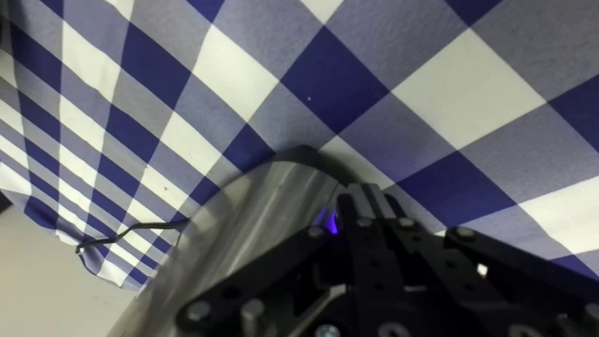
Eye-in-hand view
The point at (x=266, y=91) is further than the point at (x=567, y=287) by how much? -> about 105 mm
